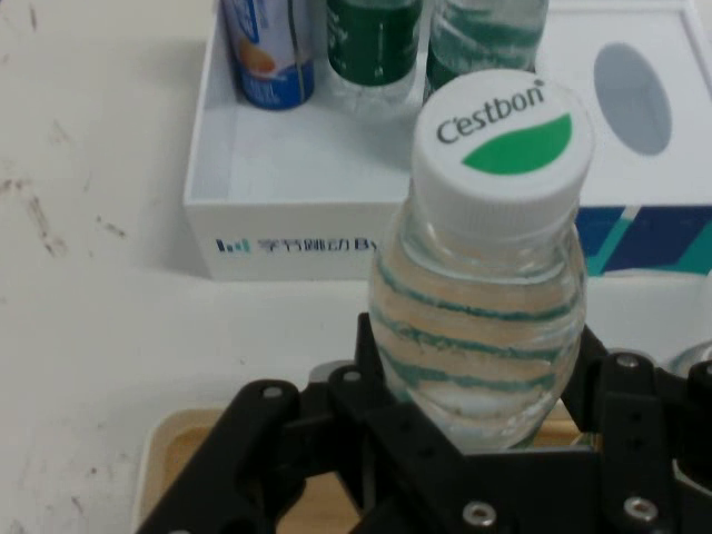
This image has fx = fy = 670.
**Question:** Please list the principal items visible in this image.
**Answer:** Bottles, a can, a white box, a tray, a black gripper

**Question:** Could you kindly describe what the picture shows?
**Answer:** A black robotic gripper holds a clear bottle with a white cap above a light brown tray, while a white box containing a can and other bottles stands behind it on a white, marked surface.

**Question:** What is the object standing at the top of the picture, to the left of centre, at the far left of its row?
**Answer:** A blue and white can

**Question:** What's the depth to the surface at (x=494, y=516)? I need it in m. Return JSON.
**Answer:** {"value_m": 0.091}

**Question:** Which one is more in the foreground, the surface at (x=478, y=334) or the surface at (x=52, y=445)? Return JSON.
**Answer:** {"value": "surface at (x=478, y=334)"}

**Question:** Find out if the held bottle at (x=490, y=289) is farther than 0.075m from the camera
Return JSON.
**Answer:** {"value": true}

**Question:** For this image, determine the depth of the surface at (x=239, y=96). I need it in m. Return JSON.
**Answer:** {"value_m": 0.479}

